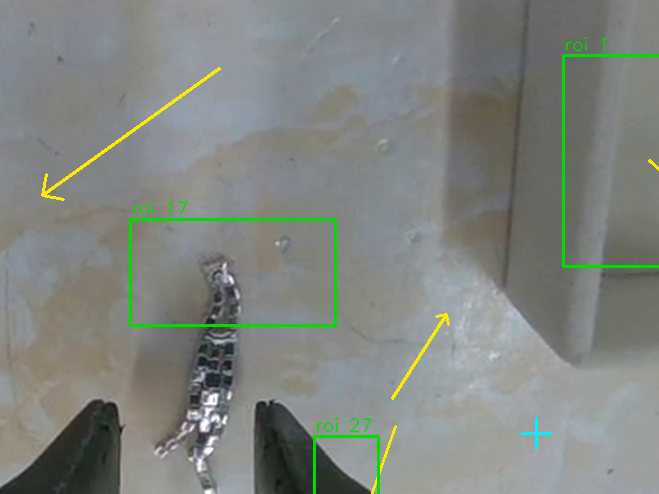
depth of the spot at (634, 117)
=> 15.3 cm.
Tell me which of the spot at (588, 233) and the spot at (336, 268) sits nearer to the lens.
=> The spot at (588, 233).
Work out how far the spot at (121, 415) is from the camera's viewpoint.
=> 16.0 cm.
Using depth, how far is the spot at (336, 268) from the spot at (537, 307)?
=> 3.5 cm.
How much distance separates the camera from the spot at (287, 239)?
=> 15.3 cm.
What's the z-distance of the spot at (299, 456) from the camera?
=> 11.3 cm.
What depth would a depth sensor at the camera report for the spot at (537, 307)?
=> 14.6 cm.
